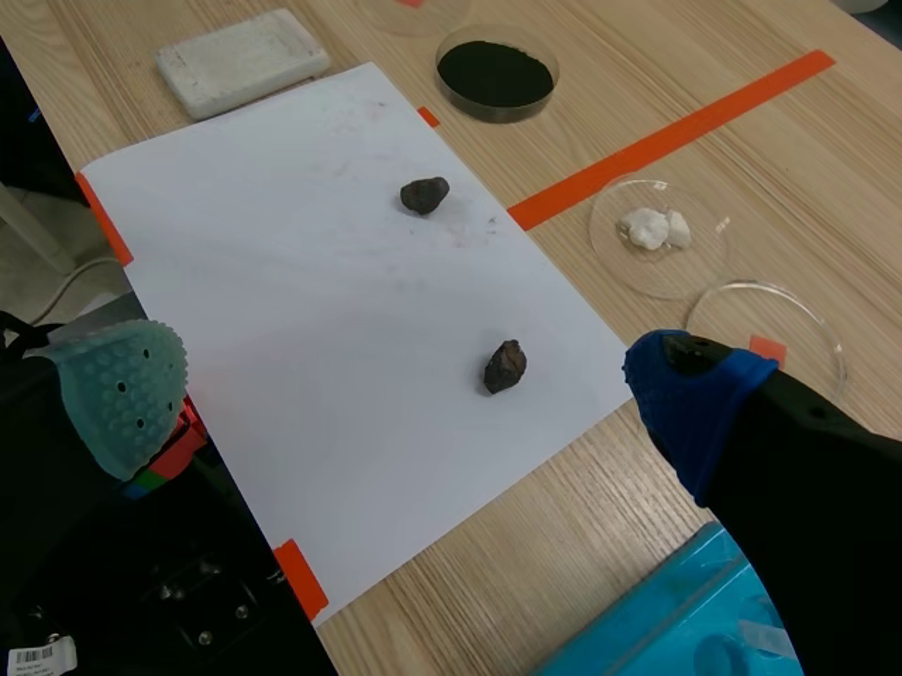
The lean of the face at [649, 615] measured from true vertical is 86 deg.
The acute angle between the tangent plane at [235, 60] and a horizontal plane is 2 deg.
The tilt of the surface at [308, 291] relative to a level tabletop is 1 deg.
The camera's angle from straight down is 26 deg.
